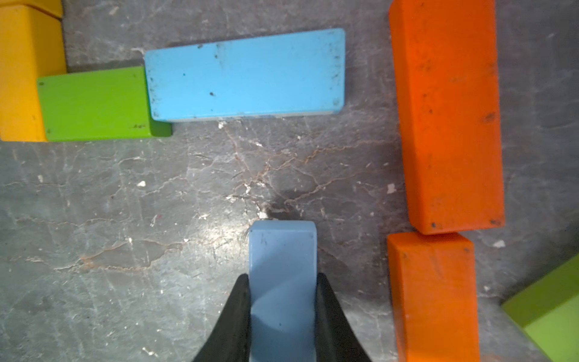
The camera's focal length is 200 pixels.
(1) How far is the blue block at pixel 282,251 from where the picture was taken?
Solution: 8.4 centimeters.
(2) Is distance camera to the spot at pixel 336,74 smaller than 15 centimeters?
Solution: Yes.
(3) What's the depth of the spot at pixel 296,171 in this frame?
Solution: 10.2 centimeters.
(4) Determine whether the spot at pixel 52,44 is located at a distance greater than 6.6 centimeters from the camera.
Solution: Yes.
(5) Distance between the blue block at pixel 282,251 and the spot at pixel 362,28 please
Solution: 9.6 centimeters.
